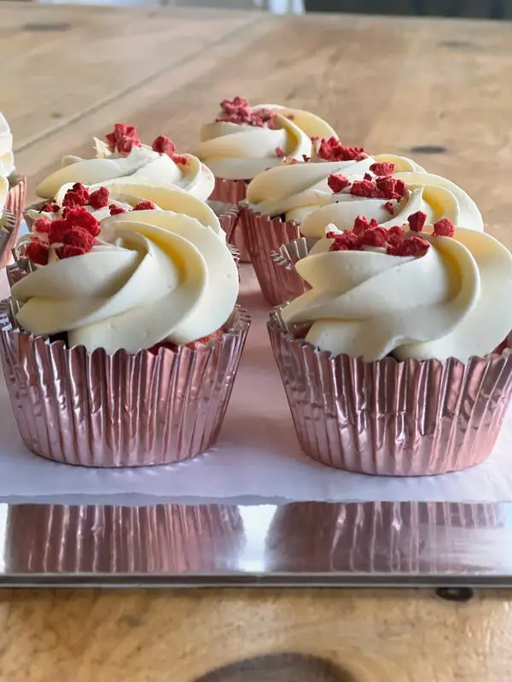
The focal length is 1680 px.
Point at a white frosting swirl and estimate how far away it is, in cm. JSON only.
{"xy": [134, 286], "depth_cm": 48.7}
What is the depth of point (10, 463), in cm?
49.3
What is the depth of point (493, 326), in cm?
48.5
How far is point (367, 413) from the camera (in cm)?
48.9
